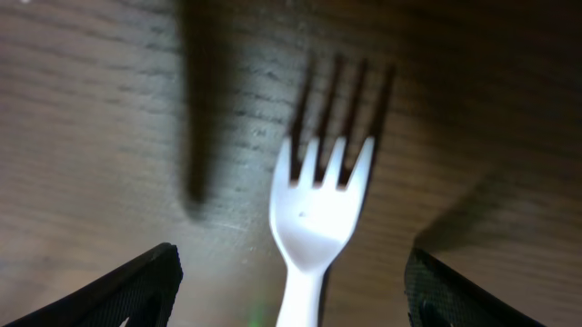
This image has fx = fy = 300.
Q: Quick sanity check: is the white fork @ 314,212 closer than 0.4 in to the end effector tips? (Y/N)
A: N
